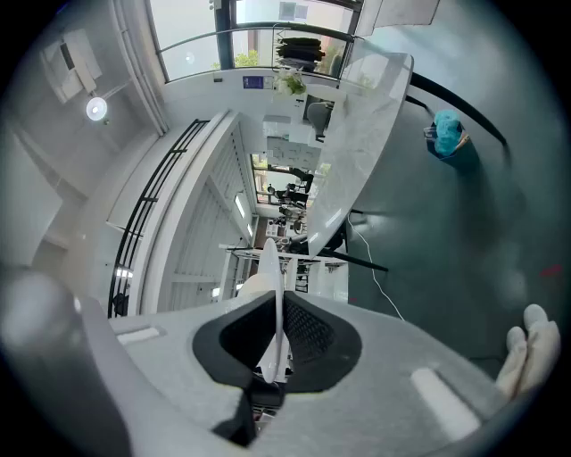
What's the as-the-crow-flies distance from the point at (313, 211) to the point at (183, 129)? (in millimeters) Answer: 4394 mm
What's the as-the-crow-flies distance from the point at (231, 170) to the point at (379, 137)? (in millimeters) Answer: 4238 mm
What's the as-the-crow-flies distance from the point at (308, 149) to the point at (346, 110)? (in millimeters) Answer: 3085 mm
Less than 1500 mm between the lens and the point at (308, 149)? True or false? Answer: False
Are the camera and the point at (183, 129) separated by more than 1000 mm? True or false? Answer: True
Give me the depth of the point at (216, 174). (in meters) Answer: 2.962 m
